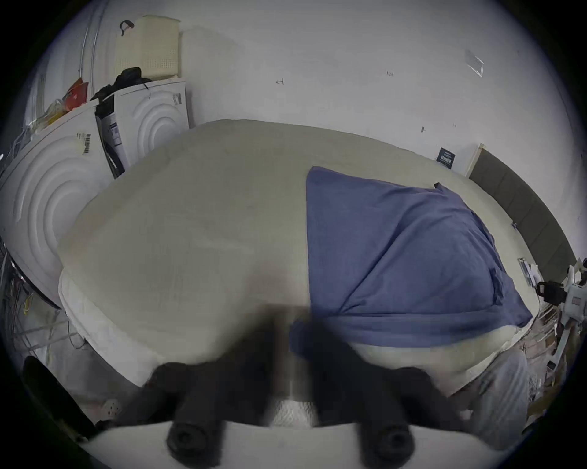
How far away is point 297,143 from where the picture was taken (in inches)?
23.17

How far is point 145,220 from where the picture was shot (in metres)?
0.259

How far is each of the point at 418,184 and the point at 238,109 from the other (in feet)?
3.602

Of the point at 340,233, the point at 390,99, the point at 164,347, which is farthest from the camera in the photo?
the point at 390,99

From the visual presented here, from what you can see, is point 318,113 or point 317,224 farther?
point 318,113

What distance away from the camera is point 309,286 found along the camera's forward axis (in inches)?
8.30

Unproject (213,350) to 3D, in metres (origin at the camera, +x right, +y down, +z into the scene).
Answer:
(-0.086, 0.125, 0.146)

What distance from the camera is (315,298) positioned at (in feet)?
0.656

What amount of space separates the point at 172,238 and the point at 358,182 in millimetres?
400

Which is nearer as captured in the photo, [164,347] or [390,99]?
[164,347]

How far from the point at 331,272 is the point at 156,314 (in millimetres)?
239

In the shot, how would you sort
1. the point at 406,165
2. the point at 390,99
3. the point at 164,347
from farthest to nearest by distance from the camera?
the point at 390,99
the point at 406,165
the point at 164,347

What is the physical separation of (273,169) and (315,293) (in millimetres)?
321

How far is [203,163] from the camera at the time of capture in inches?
16.51

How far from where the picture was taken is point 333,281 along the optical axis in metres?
0.215

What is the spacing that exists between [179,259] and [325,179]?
13.09 inches

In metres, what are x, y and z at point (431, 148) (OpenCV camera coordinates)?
(0.998, -0.633, 0.897)

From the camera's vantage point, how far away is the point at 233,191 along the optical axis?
1.089ft

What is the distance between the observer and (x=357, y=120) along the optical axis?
883mm

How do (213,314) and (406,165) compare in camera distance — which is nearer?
(213,314)

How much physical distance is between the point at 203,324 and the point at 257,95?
117.7cm

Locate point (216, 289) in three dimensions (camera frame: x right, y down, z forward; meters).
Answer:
(-0.096, 0.068, 0.196)

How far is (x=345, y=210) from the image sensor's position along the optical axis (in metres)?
0.312
